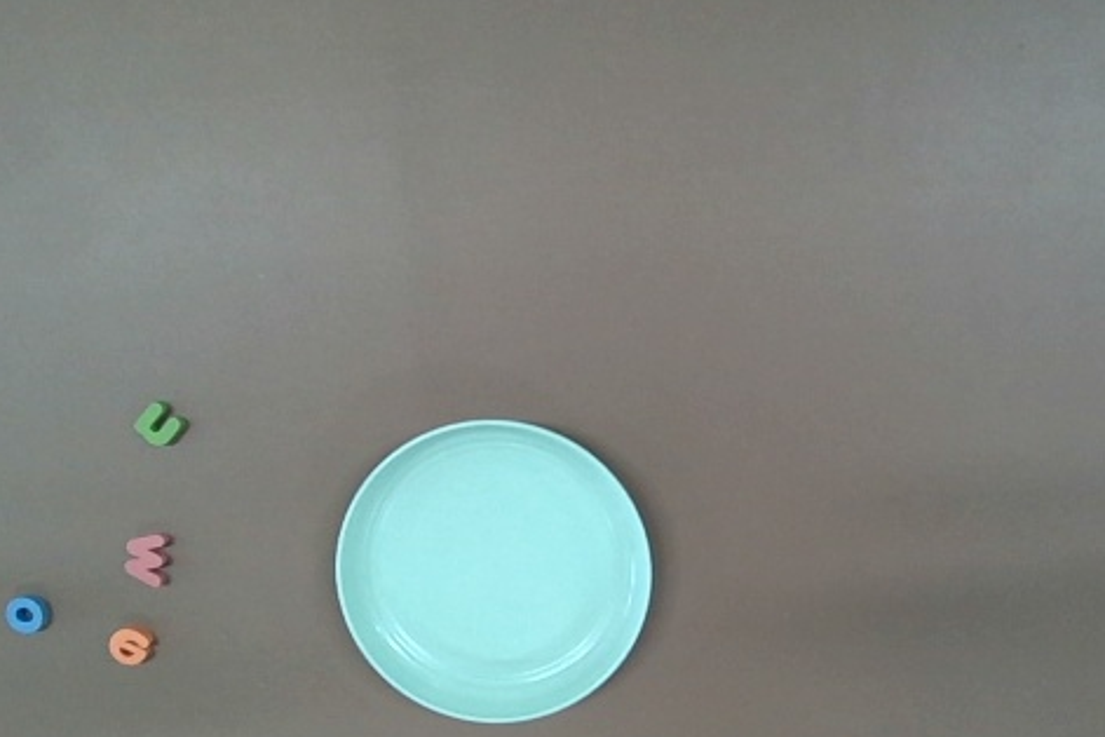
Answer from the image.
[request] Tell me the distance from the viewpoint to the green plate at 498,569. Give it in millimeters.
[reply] I'd estimate 593 millimeters.
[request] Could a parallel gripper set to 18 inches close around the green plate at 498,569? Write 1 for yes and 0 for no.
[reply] 1
